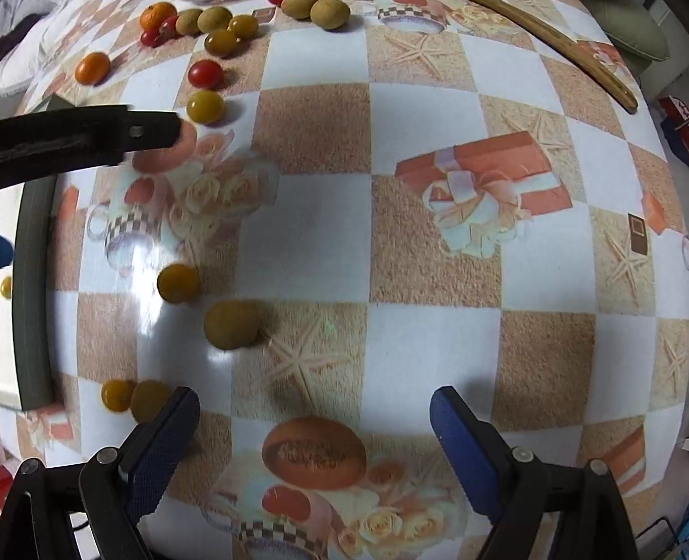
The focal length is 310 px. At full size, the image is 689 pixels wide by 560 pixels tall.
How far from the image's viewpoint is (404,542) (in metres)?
0.120

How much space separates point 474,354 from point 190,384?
5.77 inches

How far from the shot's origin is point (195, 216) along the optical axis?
0.155 meters

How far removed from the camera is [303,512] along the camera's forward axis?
0.418 ft

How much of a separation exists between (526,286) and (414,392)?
0.077 m

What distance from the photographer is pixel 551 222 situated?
0.139 m

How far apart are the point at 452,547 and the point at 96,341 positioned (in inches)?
10.04

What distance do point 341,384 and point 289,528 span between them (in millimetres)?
89

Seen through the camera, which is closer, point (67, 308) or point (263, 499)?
point (263, 499)

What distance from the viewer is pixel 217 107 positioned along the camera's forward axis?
0.150 m

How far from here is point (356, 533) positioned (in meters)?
0.123

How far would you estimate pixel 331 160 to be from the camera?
151 mm

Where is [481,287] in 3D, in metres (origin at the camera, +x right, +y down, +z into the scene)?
(0.066, 0.002, 0.139)

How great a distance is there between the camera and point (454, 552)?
0.380 feet

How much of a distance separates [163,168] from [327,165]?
104 mm

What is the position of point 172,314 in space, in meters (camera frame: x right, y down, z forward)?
(-0.094, 0.018, 0.150)

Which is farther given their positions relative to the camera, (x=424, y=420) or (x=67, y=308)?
(x=67, y=308)

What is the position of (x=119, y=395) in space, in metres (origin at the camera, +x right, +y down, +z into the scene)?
(-0.128, 0.064, 0.134)

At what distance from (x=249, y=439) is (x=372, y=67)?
22.3 cm

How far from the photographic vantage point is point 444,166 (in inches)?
5.78
